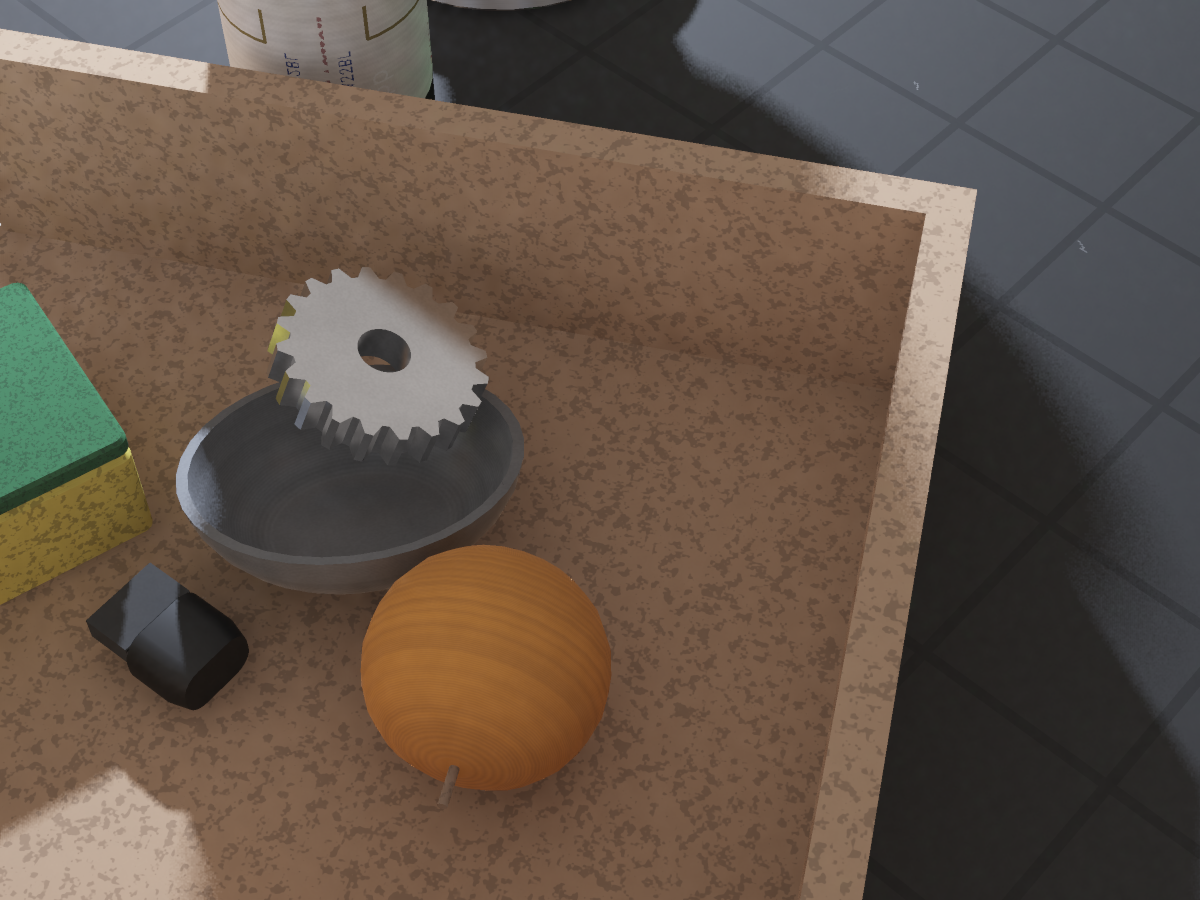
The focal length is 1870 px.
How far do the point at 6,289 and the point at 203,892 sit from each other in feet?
0.577

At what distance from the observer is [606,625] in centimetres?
49.3

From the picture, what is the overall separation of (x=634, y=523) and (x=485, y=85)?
18.8cm

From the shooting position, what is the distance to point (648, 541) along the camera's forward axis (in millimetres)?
510

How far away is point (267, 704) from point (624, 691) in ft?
0.299

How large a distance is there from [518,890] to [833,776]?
9.9cm

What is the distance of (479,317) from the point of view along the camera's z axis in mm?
559

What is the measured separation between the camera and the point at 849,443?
0.531 meters

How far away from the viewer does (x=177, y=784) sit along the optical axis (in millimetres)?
464

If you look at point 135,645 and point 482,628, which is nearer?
point 482,628

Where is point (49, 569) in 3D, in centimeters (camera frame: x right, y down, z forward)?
(-14.6, 3.2, 49.6)

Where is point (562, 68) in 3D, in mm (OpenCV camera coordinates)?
(-13, -129, 632)

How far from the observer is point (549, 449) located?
1.736ft

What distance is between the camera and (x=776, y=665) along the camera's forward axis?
0.486m

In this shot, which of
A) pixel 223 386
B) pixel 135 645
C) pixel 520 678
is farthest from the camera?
pixel 223 386

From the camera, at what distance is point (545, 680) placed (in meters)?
0.424

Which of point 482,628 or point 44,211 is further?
point 44,211
